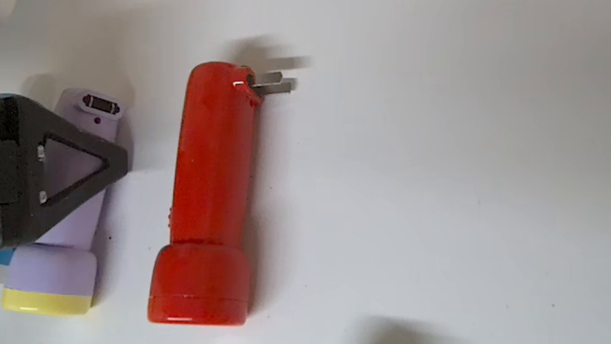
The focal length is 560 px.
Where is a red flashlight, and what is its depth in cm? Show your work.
Position in the image: (202, 266)
Edge pixels: (195, 323), (243, 66)
Apparent size = √((243 - 195)² + (323 - 66)²) = 261 px
True size ≈ 11.8 cm
Distance = focal length × true size / apparent size = 560 × 11.8 / 261 = 25.3 cm
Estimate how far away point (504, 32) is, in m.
0.247
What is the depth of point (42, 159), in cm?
30.0
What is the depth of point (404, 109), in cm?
26.1
